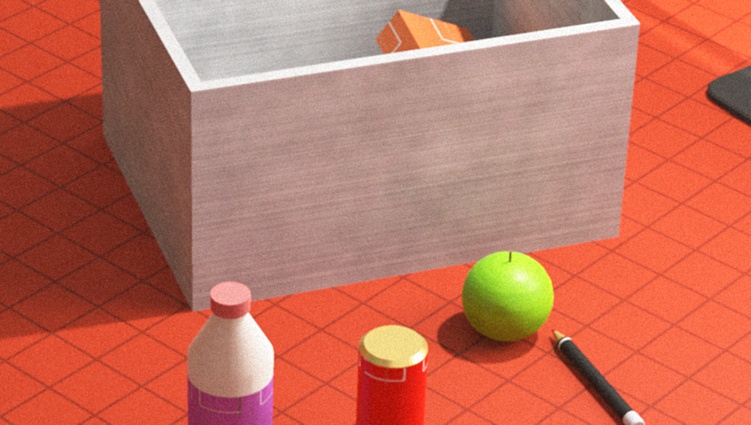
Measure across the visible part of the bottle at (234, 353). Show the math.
Physical size ≈ 6.4 cm
Endpoints: (187, 353), (272, 353)
Size in pixels = 272 - 187 = 85 px
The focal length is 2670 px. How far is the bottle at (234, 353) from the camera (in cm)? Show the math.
Distance = focal length * physical size / size in pixels = 2670 * 6.4 / 85 = 201.0 cm
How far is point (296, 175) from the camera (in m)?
2.248
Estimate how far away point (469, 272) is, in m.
2.256
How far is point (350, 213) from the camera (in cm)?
229.0
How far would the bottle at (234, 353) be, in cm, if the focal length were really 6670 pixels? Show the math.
Distance = focal length * physical size / size in pixels = 6670 * 6.4 / 85 = 502.2 cm
